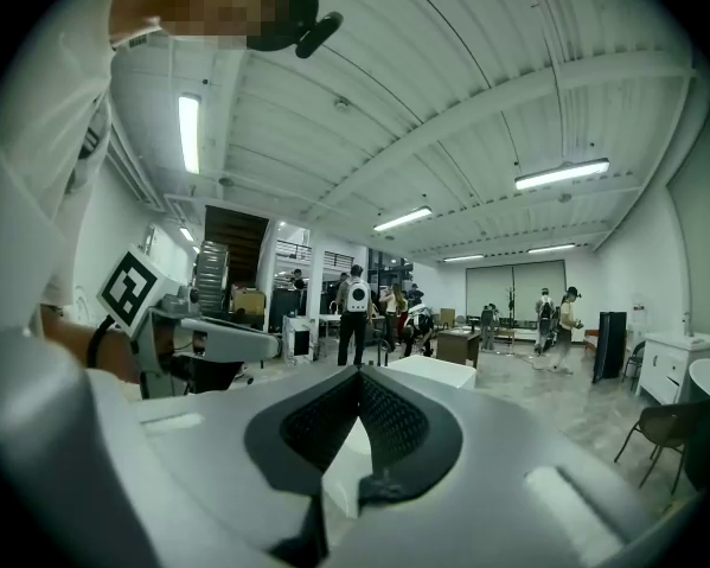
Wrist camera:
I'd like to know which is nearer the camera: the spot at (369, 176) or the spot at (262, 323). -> The spot at (369, 176) is closer.
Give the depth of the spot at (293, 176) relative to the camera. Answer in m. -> That's 2.27 m.
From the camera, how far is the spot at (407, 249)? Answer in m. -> Roughly 5.13 m.
